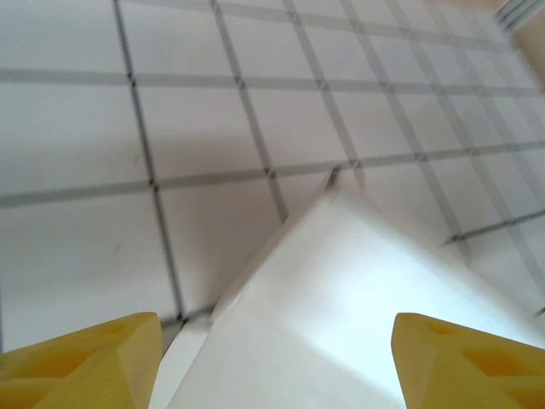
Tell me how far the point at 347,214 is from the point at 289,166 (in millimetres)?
148

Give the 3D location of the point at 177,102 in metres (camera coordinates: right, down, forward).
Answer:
(-0.081, -0.090, 0.291)

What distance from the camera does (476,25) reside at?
0.598 m

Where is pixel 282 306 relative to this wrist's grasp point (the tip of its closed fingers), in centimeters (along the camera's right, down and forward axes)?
(0.7, 3.8, 14.9)

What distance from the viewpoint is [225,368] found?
0.733 ft

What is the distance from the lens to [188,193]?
0.262 m

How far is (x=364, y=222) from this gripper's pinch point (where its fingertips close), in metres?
0.094

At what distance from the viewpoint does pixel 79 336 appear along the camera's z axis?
7.6cm

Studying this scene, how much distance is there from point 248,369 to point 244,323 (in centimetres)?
3.0

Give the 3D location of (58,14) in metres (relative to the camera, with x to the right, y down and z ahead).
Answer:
(-0.178, -0.161, 0.279)

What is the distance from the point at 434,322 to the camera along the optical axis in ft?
0.270

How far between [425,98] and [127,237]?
1.322 ft

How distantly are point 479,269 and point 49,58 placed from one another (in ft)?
1.461

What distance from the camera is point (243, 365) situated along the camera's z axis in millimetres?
228

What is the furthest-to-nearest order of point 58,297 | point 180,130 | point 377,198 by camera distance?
1. point 377,198
2. point 180,130
3. point 58,297

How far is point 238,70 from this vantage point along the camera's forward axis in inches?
13.11

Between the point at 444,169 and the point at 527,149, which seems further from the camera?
the point at 527,149

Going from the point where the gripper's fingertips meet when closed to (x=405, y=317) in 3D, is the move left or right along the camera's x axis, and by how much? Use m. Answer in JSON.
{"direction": "right", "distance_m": 0.033}

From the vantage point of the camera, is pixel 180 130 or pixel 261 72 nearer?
pixel 180 130

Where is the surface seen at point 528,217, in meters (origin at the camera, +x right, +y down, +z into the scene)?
(0.330, 0.014, 0.427)

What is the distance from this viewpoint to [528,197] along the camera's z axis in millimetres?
445

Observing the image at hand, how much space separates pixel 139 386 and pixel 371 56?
452mm

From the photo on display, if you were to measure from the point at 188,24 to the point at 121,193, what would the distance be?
0.195 m

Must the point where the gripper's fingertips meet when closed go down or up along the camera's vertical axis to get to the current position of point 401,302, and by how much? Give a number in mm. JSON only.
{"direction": "down", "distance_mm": 25}

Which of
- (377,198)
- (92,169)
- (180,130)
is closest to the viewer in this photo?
(92,169)

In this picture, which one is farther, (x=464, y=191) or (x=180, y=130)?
(x=464, y=191)

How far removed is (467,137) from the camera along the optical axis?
0.444m
